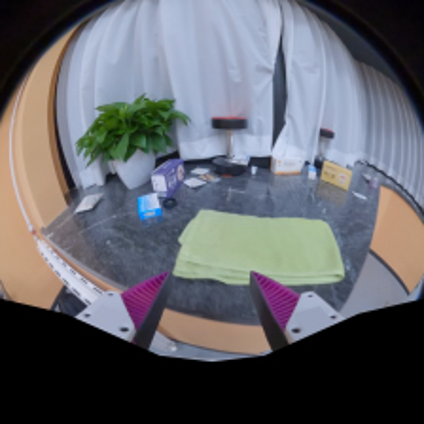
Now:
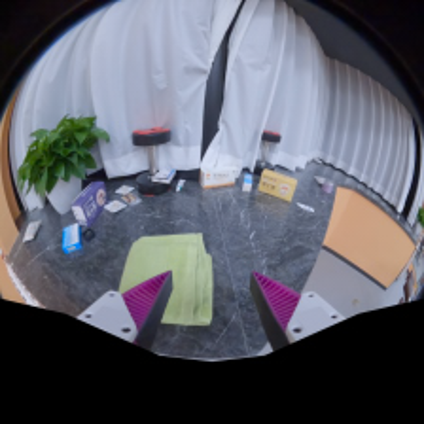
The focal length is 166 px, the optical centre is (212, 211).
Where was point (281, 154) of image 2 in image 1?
[334, 151]
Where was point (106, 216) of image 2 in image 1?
[186, 190]
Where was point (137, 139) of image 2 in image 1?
[218, 122]
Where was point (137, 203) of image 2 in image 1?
[217, 181]
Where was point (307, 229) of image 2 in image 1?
[363, 212]
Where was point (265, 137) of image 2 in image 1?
[322, 133]
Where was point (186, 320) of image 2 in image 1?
[288, 269]
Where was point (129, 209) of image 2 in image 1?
[210, 185]
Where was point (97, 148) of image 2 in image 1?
[173, 130]
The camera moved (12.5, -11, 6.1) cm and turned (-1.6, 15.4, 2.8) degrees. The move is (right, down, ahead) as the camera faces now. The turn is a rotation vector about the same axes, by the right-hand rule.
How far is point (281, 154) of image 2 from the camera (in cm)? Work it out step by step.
In image 1: (334, 151)
Lens distortion: too large to triangulate
Depth by eye ≈ 105.5 cm
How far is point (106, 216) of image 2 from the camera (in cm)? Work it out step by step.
In image 1: (186, 190)
Lens distortion: too large to triangulate
Depth by eye ≈ 52.9 cm
